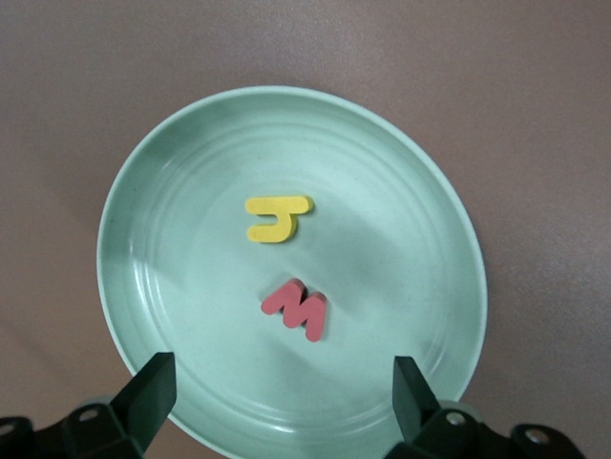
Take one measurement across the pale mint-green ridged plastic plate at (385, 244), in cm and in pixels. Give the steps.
True size: about 19.5 cm
Opposite edges: (98, 273), (484, 273)
Size in pixels = 484 - 98 = 386 px
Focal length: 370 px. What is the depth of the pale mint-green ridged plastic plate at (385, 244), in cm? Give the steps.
Depth = focal length * true size / size in pixels = 370 * 19.5 / 386 = 18.7 cm
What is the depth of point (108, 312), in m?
0.206
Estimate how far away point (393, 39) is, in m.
0.171
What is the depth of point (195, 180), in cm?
20.1
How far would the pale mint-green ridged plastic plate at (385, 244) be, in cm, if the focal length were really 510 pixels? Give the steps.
Depth = focal length * true size / size in pixels = 510 * 19.5 / 386 = 25.8 cm
